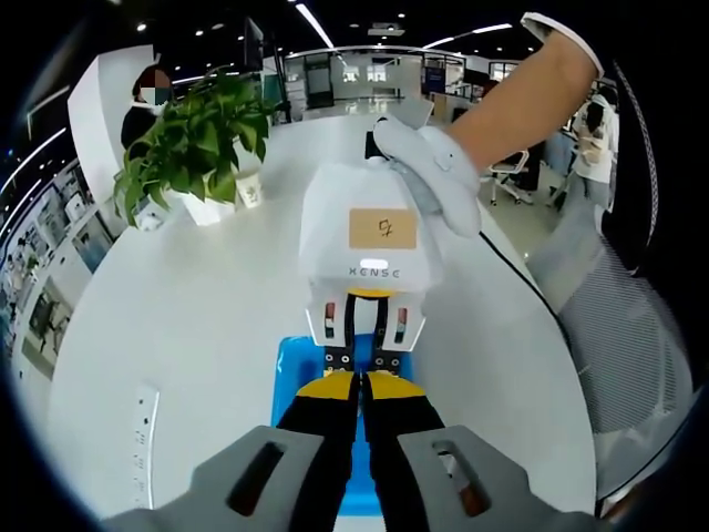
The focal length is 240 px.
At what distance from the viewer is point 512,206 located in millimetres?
1786

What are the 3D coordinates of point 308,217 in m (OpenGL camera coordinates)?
(-0.023, 0.023, -0.103)

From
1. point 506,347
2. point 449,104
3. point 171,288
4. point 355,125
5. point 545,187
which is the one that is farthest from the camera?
point 449,104

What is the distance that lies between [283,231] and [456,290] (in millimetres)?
321

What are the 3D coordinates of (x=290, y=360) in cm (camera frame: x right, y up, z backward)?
(-6.8, -9.2, -21.4)

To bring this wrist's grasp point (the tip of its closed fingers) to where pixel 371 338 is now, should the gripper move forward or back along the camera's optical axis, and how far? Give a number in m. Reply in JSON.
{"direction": "forward", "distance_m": 0.101}

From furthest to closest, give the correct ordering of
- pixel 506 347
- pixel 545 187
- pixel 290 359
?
pixel 545 187
pixel 506 347
pixel 290 359

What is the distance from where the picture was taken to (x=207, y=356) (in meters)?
0.248

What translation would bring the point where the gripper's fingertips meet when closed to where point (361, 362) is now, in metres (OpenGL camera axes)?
(-0.001, -0.041, -0.116)

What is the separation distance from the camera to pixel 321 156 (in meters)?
0.718

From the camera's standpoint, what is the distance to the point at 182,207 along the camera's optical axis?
567 millimetres

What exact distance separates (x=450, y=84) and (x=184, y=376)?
19.586 ft

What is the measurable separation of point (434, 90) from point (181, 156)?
561.9 centimetres

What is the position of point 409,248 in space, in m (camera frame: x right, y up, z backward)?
(0.019, 0.007, -0.087)

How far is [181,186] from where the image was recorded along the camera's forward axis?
29.4 cm

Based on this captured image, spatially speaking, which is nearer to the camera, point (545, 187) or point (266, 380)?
point (266, 380)

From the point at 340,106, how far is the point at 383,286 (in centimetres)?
542.8

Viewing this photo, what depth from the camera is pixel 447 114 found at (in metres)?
3.783

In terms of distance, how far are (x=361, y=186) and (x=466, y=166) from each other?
1.71 inches

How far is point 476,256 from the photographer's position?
352 millimetres

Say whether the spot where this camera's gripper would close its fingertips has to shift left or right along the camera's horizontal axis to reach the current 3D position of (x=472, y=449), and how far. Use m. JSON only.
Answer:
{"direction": "right", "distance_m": 0.027}

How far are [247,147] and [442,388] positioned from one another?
1.693ft

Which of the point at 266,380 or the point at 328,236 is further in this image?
the point at 266,380

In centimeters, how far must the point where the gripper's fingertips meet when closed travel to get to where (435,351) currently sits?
16.2

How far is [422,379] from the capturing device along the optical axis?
22.7 centimetres

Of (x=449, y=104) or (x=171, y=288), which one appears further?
(x=449, y=104)

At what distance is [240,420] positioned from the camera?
0.636ft
